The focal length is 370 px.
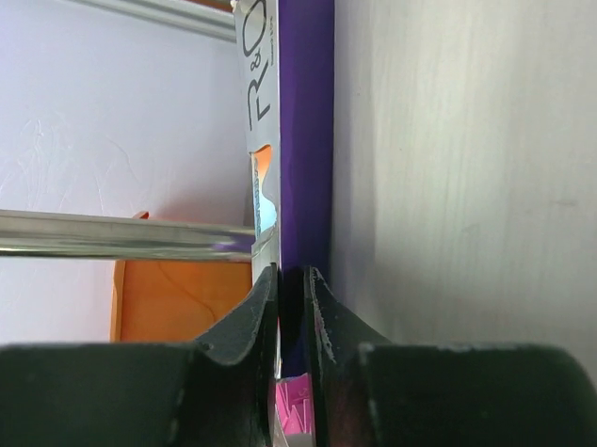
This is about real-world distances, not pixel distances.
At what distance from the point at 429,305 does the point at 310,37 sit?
11.9 cm

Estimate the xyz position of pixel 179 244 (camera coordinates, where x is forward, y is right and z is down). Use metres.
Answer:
(0.222, -0.072, 0.013)

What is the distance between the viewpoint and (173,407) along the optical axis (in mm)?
30

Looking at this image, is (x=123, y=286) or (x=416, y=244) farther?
(x=123, y=286)

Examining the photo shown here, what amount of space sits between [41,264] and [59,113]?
240 mm

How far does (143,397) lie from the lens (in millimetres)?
31

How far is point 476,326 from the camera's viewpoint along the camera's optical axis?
0.321 feet

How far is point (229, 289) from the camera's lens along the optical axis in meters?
0.421

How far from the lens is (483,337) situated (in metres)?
0.096

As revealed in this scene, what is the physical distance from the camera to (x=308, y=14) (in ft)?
0.512

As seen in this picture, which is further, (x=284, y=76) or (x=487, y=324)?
(x=284, y=76)

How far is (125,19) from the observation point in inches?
22.21

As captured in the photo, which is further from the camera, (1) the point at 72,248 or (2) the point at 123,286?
(2) the point at 123,286

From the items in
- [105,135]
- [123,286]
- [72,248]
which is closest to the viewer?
[72,248]

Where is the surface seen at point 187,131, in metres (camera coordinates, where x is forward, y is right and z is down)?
(0.624, -0.188, -0.157)

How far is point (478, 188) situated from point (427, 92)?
4.0cm

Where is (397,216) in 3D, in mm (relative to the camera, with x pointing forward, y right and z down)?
(132, 36, -2)

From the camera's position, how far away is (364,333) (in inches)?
3.21

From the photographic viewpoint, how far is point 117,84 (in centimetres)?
57.5

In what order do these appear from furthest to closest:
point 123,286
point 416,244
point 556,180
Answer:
1. point 123,286
2. point 416,244
3. point 556,180

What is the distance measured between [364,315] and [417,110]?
80 millimetres

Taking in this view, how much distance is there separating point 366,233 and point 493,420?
0.395ft
